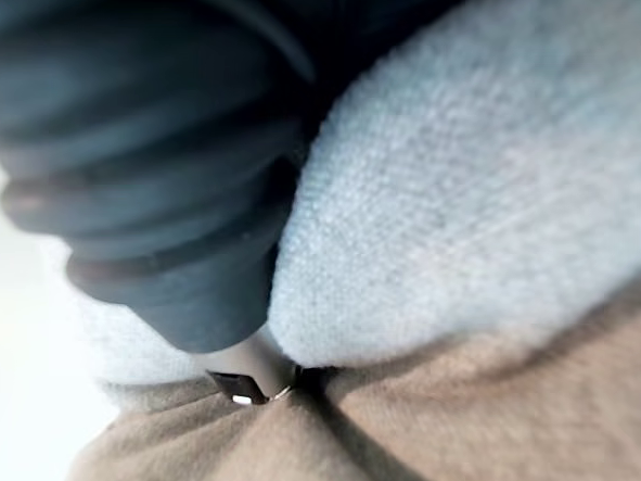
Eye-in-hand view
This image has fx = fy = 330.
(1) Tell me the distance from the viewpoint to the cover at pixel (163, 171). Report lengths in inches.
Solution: approximately 1.9 in
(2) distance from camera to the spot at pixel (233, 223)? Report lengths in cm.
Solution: approximately 6.4 cm
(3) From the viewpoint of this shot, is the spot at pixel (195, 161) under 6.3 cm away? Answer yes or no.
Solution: yes
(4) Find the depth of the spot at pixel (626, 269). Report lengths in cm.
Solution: approximately 4.1 cm
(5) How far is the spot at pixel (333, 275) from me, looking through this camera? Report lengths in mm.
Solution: approximately 72 mm
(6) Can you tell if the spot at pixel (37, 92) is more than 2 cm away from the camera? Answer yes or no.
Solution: yes
